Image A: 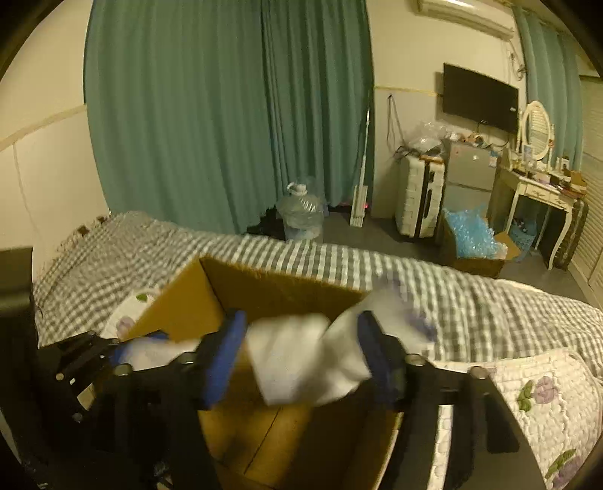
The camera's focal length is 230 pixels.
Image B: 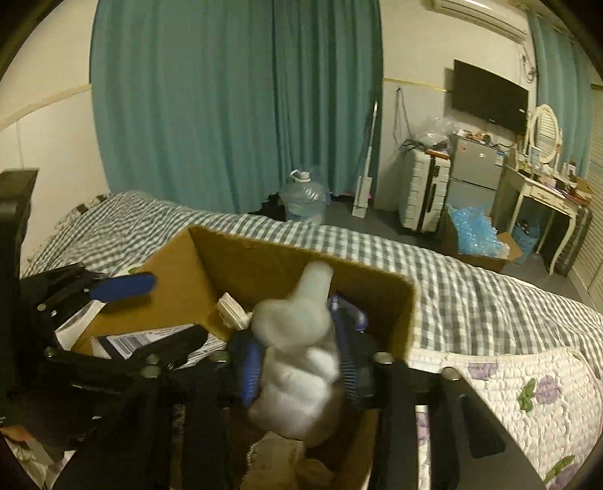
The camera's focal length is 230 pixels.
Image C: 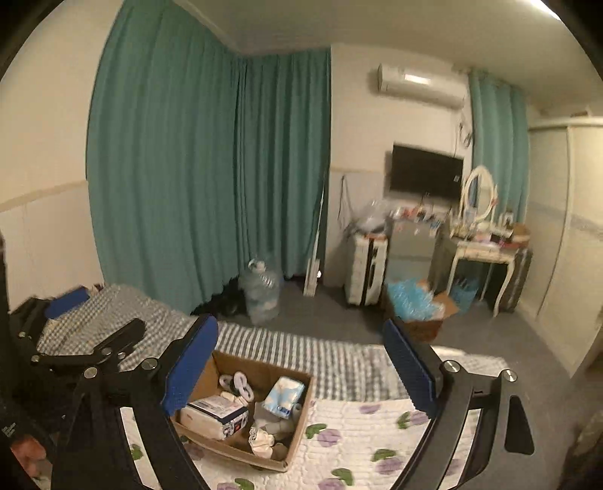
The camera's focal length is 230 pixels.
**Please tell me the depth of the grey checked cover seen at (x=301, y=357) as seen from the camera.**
0.55 m.

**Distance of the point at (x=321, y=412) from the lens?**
0.41 m.

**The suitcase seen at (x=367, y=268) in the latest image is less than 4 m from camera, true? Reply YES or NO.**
YES.

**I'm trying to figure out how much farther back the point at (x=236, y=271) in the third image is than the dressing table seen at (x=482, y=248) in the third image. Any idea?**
0.85 m.

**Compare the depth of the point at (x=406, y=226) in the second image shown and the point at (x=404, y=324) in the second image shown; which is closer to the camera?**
The point at (x=404, y=324) in the second image shown.

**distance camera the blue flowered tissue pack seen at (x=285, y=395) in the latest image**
0.35 m.

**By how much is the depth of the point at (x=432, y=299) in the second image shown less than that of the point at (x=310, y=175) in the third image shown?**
1.81 m.

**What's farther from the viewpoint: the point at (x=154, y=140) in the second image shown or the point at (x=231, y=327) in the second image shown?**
The point at (x=154, y=140) in the second image shown.

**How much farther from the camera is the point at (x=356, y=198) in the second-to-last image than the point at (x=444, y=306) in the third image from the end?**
1.58 m.

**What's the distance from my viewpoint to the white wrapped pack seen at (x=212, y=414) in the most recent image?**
0.29 m.

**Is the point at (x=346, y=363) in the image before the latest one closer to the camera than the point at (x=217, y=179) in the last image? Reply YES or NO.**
YES.

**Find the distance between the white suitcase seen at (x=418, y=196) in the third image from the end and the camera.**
1.40 m.

